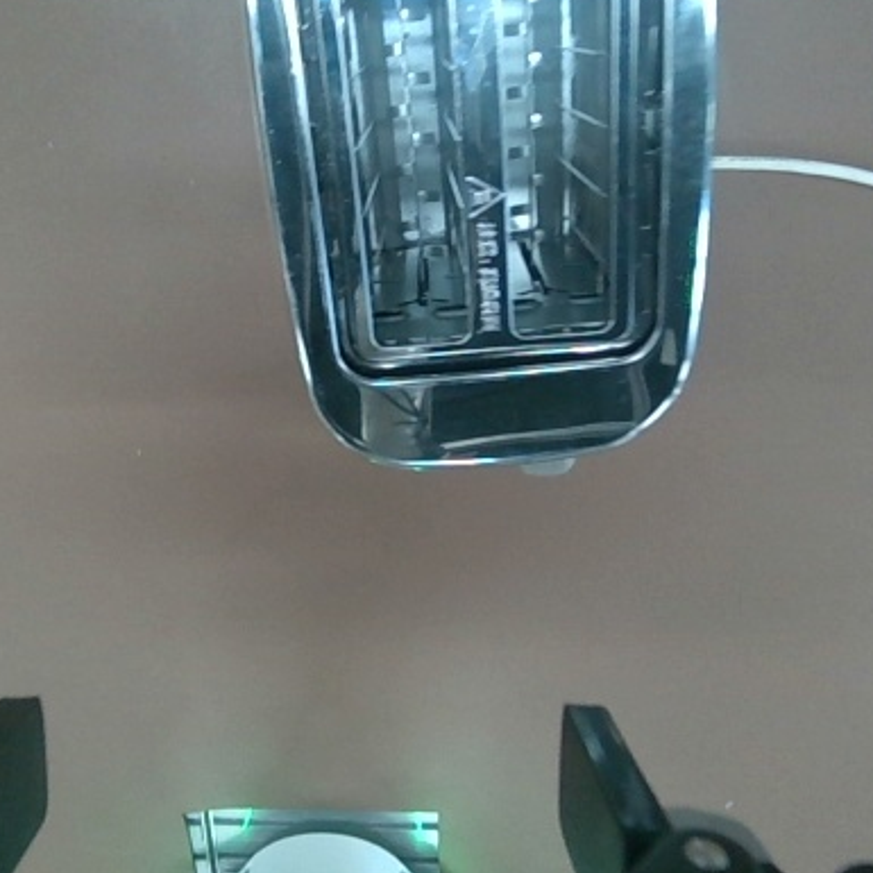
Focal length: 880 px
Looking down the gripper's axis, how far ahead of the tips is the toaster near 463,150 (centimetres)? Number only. 15.2
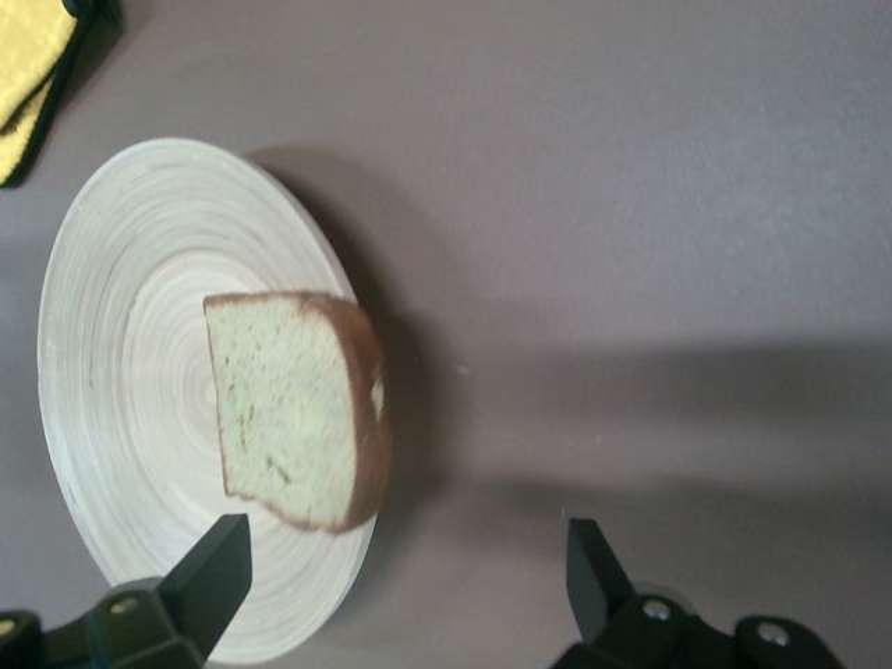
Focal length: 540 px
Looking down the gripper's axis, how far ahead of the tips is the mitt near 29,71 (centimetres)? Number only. 24.4
